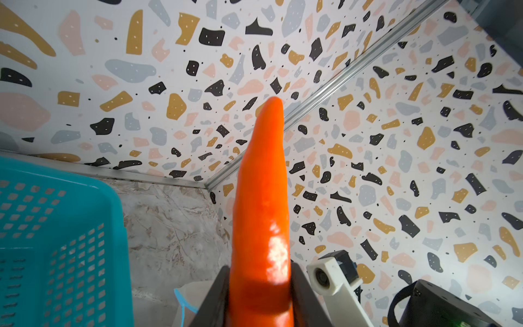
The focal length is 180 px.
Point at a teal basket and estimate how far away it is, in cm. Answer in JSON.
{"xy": [66, 279], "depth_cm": 21.3}
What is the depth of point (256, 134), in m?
0.087
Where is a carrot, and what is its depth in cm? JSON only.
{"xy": [260, 301], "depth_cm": 6.9}
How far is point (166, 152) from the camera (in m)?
0.468
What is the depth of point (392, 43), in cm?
56.8
